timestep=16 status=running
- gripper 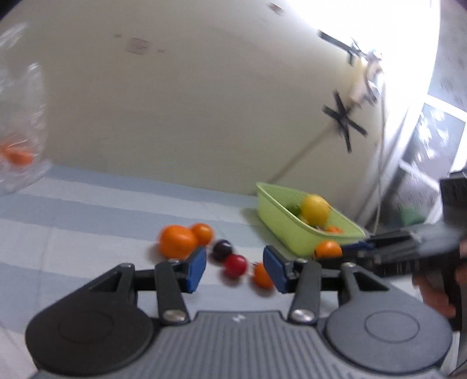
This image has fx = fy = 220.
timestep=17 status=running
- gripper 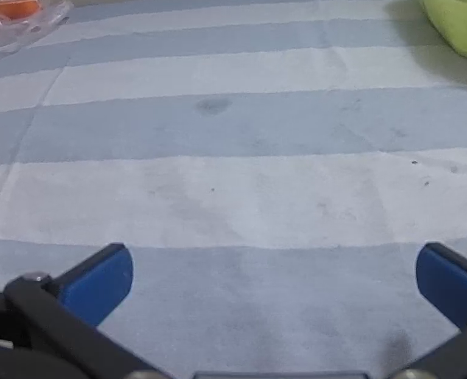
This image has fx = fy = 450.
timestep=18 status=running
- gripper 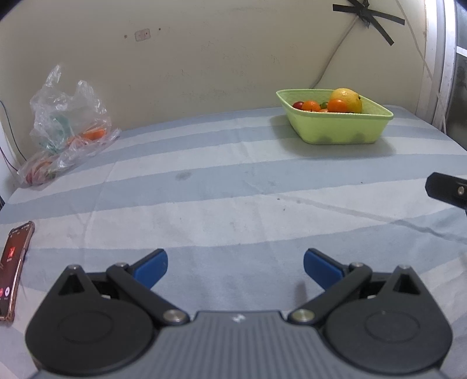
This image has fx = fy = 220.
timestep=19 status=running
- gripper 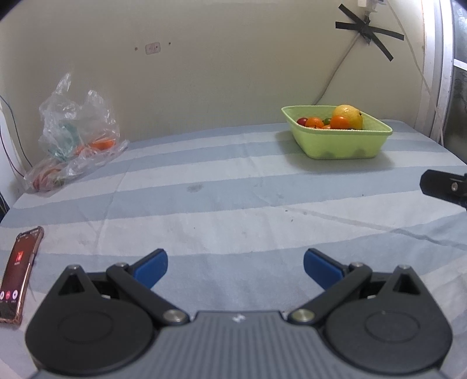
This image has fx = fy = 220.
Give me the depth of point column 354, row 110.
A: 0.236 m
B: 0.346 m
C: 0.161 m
B
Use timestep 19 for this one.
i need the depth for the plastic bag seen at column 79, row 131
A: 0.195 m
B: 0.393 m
B
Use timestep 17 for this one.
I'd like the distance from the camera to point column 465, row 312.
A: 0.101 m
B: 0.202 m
A
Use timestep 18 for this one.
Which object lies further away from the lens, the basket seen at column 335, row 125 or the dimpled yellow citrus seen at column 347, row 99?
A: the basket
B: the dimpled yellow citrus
B
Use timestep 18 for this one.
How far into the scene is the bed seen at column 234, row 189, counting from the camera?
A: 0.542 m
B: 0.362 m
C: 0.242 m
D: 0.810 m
C
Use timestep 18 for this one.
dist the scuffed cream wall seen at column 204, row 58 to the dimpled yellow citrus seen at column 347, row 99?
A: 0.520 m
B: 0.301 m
B
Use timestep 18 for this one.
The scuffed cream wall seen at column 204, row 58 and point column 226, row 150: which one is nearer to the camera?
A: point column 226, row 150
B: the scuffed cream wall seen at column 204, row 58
A
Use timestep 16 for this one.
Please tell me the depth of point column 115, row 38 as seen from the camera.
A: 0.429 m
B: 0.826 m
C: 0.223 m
C
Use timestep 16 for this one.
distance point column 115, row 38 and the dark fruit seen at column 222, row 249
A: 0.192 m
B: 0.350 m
B
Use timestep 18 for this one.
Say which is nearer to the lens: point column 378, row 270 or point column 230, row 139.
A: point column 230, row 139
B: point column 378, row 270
B
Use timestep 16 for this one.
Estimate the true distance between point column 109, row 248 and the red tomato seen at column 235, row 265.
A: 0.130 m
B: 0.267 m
A
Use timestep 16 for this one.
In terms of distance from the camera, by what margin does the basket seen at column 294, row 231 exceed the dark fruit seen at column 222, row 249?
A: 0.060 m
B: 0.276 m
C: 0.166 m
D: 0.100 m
A
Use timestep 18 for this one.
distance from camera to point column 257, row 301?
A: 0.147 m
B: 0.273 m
A
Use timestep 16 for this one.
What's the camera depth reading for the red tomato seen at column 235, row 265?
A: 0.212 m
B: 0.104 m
A
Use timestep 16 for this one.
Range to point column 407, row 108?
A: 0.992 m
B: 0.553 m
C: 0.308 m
B
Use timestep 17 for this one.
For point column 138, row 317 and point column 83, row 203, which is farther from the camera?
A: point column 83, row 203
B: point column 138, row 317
A
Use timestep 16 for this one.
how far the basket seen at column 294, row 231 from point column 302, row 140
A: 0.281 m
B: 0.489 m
A
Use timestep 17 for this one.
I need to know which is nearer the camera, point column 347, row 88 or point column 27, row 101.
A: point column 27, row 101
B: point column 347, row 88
B
